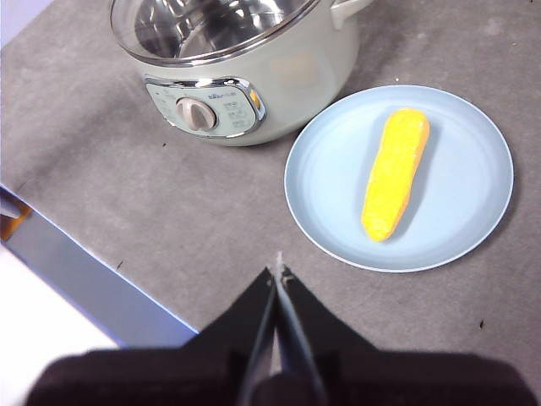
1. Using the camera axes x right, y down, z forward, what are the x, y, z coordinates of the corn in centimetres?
(10.2, -2.5, 33.5)
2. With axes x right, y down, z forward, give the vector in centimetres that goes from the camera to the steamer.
(1.0, -11.6, 34.9)
